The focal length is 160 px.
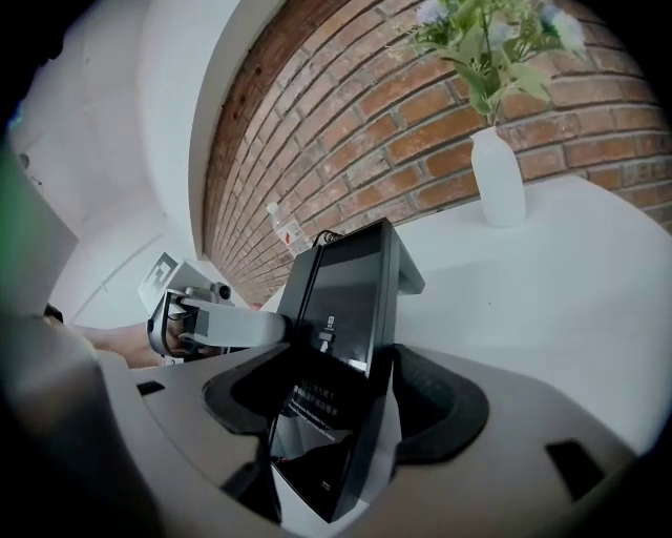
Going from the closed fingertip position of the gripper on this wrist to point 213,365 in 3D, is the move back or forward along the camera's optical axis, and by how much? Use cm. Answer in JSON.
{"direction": "back", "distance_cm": 4.3}

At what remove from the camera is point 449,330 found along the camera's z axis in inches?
4.56

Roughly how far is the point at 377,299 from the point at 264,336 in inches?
3.08

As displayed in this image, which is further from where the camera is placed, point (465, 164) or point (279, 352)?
point (465, 164)

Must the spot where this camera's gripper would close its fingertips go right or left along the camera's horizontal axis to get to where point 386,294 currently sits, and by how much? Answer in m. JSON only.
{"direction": "right", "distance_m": 0.039}

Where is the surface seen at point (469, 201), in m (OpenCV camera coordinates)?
(0.279, -0.140, 0.263)

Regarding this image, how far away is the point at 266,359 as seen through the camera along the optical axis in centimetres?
8.1

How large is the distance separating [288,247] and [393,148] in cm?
36.5

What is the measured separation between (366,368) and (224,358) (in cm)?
8.2

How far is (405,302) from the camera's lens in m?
0.175

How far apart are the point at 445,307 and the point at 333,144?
0.415m

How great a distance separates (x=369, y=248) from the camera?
0.114 m

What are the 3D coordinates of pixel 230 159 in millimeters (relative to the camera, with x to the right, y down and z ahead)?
(-470, -478, 540)

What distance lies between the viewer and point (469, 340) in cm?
9.7

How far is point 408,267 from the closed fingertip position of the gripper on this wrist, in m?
0.095

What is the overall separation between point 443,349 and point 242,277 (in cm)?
178.3

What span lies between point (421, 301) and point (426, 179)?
275mm

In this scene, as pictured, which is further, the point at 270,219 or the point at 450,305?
the point at 270,219

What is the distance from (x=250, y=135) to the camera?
0.420 metres

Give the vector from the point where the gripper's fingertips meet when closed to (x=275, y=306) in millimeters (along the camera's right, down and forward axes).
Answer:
(-160, 52, 301)

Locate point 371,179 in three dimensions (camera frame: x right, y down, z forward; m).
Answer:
(0.081, -0.214, 0.350)

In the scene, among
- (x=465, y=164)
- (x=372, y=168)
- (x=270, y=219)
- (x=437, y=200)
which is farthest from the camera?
(x=270, y=219)

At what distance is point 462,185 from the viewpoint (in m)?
0.254

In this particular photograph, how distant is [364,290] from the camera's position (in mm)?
103

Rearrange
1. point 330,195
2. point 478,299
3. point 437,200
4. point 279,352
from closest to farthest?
1. point 279,352
2. point 478,299
3. point 437,200
4. point 330,195

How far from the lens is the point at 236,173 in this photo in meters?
0.579

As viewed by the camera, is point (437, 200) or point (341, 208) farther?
point (341, 208)
